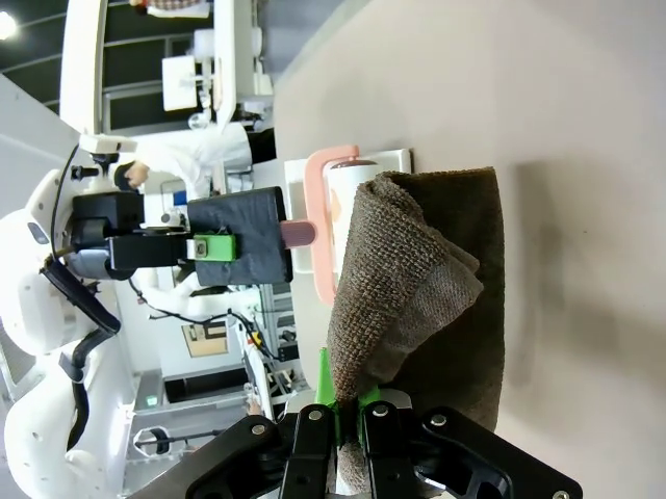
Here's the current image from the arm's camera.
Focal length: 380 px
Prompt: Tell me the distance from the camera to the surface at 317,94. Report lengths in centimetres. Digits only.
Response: 48.5

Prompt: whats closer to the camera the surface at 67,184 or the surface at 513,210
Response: surface at 513,210

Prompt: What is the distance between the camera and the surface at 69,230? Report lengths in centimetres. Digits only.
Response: 32.0

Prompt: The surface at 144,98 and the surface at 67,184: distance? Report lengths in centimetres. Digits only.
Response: 548.2

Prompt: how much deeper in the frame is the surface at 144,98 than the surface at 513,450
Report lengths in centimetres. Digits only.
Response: 459.3

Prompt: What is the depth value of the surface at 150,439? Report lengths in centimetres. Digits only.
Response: 193.8

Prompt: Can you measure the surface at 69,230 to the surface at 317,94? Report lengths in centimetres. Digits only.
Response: 35.6

